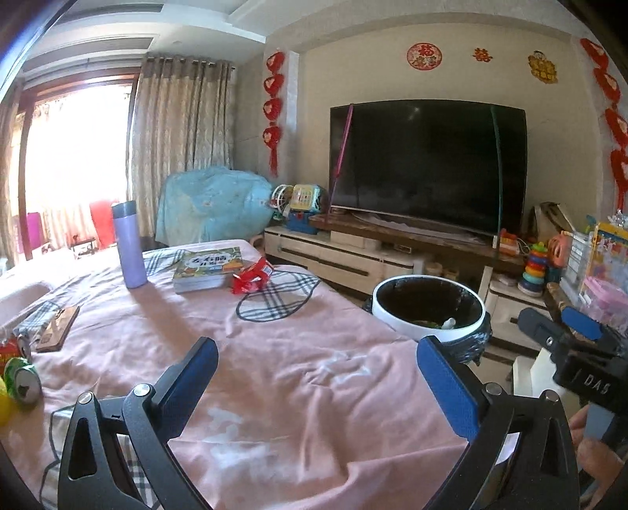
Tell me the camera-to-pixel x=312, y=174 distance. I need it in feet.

6.0 ft.

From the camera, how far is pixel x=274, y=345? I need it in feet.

That's 1.0 ft.

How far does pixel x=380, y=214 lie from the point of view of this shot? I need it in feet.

Looks like 4.8 ft.

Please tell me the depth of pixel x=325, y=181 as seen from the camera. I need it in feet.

Roughly 5.8 ft from the viewpoint.

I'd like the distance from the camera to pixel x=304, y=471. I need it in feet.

It's about 0.5 ft away.

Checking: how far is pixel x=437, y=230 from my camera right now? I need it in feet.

Pixel x=437, y=230 sits about 4.1 ft away.

